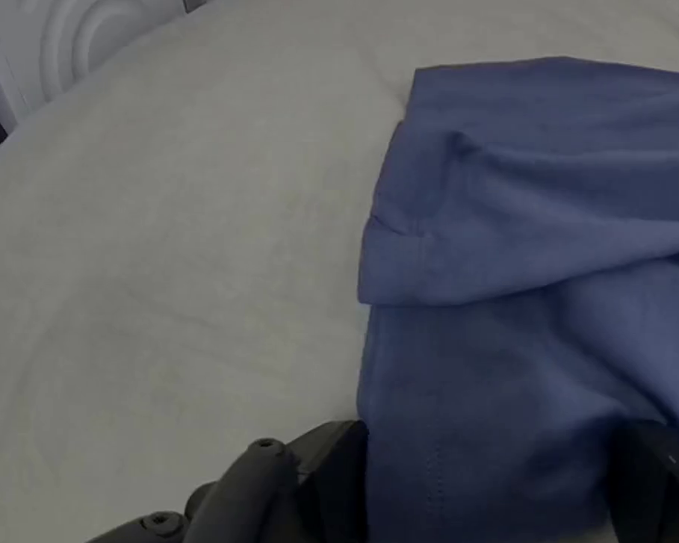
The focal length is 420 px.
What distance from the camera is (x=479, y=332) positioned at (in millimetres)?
150

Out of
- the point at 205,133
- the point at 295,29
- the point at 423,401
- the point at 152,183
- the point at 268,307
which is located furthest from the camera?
the point at 295,29

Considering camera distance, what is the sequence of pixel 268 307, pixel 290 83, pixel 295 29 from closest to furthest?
pixel 268 307 → pixel 290 83 → pixel 295 29

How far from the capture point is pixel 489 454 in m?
0.120

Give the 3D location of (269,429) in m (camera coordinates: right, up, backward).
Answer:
(-0.025, -0.049, -0.132)

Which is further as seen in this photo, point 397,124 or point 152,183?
point 152,183

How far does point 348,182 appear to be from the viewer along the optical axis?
0.664ft

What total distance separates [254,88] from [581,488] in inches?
13.07

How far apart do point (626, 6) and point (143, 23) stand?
96.2 cm

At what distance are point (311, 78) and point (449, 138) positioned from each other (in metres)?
0.142

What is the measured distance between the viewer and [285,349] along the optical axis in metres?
0.150

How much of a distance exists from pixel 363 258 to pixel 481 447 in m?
0.086

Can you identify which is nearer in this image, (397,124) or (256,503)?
(256,503)

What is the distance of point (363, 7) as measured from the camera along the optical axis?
0.442 m

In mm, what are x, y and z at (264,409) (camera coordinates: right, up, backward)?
(-26, -44, -136)

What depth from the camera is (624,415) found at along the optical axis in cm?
11.0

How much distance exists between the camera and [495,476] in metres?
0.116

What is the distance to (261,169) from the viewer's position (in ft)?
0.756

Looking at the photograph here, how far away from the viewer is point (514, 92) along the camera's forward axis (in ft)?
0.689

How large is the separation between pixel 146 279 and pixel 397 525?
0.496 feet

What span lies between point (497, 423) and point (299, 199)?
0.134m

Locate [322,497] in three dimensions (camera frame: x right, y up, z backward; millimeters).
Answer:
(-8, -58, -102)

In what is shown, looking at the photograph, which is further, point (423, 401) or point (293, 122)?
point (293, 122)
